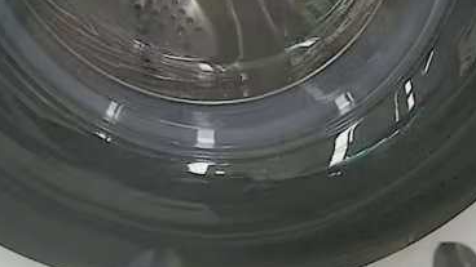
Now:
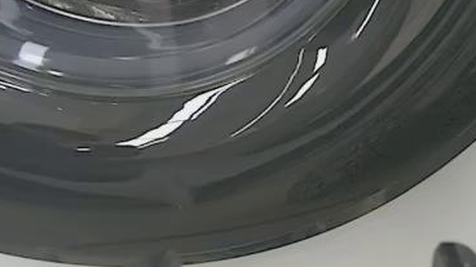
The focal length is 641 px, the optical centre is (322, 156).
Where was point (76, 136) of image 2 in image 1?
[194, 186]
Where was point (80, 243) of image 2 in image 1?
out of view
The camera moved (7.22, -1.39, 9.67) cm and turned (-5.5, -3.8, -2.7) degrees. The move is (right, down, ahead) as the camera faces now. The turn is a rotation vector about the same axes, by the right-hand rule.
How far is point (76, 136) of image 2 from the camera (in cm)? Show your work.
Same point in image 1: (194, 186)
Lens distortion: small
Corrected for the turn = (194, 186) rotated by (5.5, 3.8, 2.7) degrees = (238, 119)
Shift in x = 238 - 76 = 162 px
Pixels from centre = 238 - 322 = -84 px
Depth = (focal length * move right - pixels from centre * move ahead) / shift = (641 * 7.22 - (-84) * 9.67) / 162 = (4628.02 - (-812.28)) / 162 = 5440.3 / 162 = 33.6 cm
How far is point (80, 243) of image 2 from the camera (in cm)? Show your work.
Same point in image 1: out of view, so can't triangulate
Estimated depth ~ 35.4 cm
